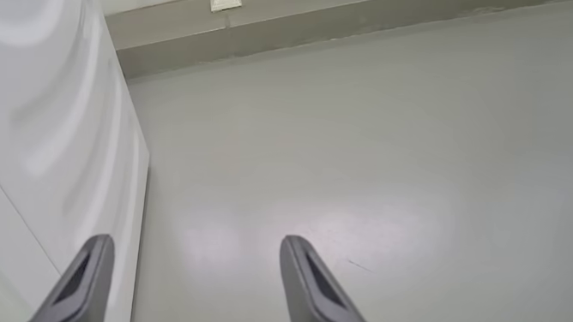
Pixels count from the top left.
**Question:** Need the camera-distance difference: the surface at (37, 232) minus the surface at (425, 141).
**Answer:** Approximately -428 mm.

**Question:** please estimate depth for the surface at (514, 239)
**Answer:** Approximately 561 mm.

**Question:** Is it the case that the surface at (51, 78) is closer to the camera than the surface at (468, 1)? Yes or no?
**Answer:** Yes.

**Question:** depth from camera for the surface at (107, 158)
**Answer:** Approximately 468 mm.

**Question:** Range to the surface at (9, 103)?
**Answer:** Approximately 263 mm.

